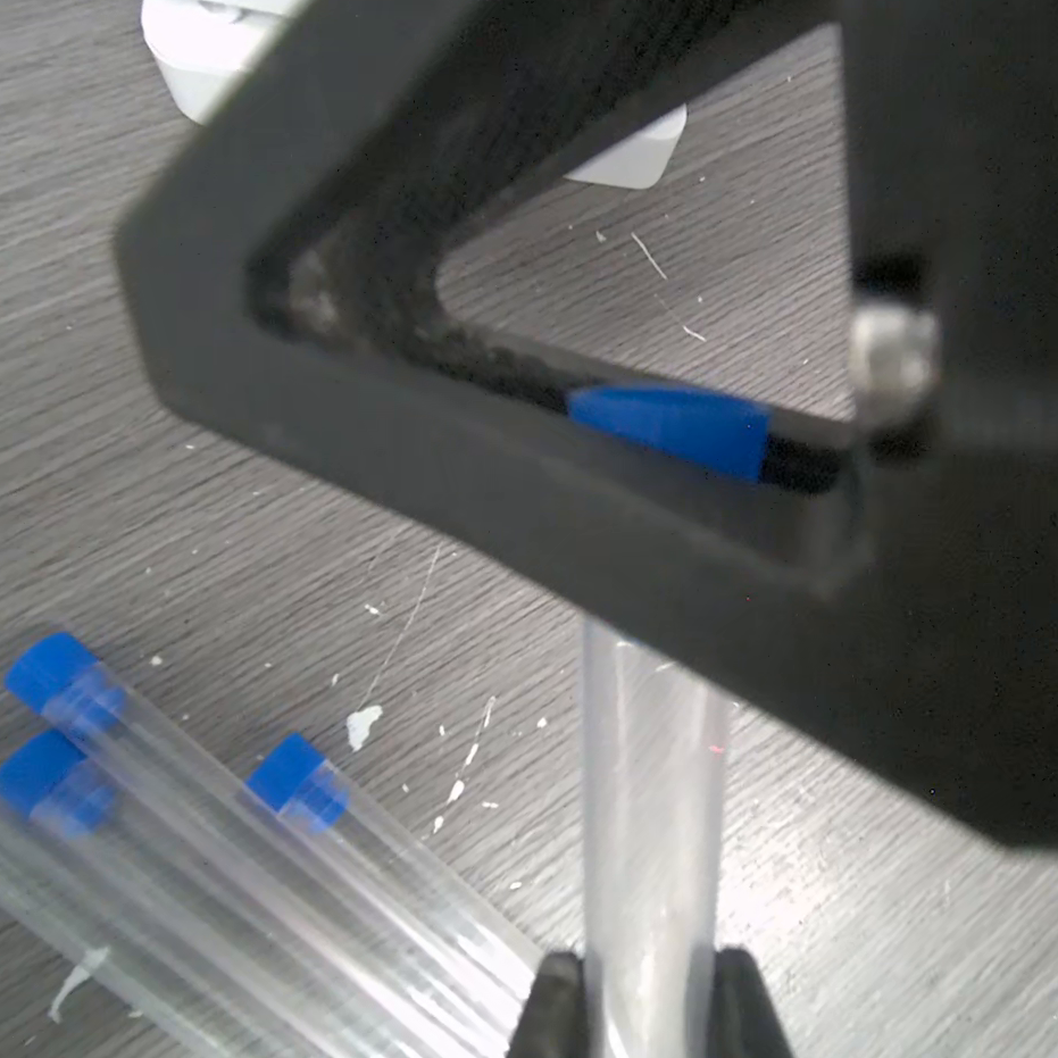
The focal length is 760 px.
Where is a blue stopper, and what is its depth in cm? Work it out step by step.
Pixel: (33, 779)
Edge pixels: (15, 750), (93, 827)
Size in the image = √((93 − 15)² + (827 − 750)²) = 110 px
True size ≈ 2.3 cm
Depth = focal length × true size ÷ size in the image = 760 × 2.3 ÷ 110 = 15.9 cm
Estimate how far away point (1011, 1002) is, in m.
0.227
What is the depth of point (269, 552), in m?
0.193
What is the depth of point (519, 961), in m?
0.191
